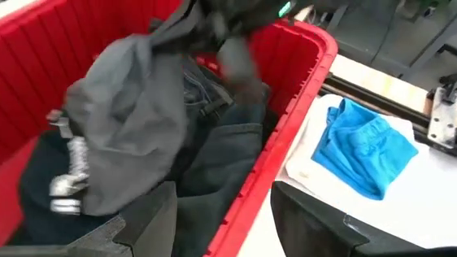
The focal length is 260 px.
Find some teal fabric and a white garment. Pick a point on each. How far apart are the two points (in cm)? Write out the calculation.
Teal fabric: at (363, 151), depth ≈ 47.5 cm
White garment: at (414, 215), depth ≈ 49.1 cm
Gap in the image plane ≈ 16.0 cm
Depth gap = 49.1 - 47.5 = 1.6 cm
Straight-line distance = sqrt(gap in the image plane^2 + depth gap^2) = sqrt(16.0^2 + 1.6^2) = 16.1 cm
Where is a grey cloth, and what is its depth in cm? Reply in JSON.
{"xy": [125, 102], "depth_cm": 29.0}
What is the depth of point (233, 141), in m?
0.365
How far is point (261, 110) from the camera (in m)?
0.397
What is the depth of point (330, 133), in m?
0.508
